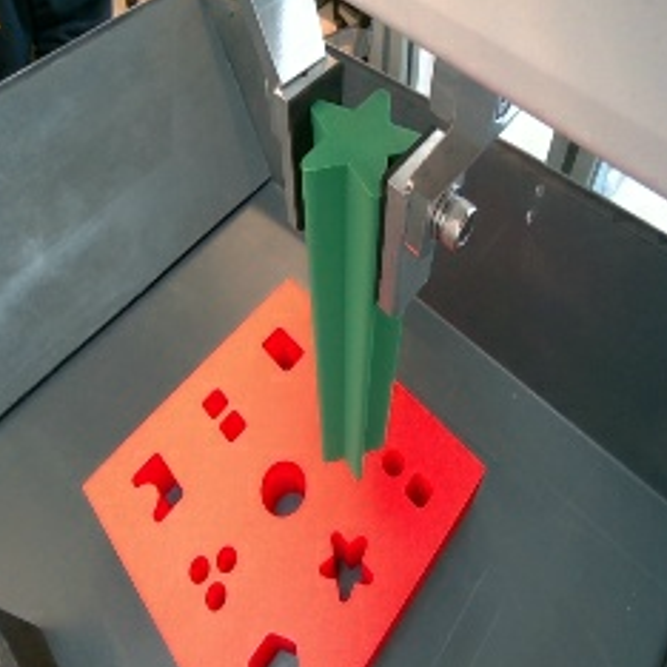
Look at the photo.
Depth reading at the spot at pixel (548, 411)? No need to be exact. 42 cm
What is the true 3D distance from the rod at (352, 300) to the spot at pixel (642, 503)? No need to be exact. 36 cm
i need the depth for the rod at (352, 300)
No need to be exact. 15 cm
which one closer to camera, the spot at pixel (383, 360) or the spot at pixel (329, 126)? the spot at pixel (329, 126)
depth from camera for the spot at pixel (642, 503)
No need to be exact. 38 cm
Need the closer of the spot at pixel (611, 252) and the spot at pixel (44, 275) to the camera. the spot at pixel (611, 252)
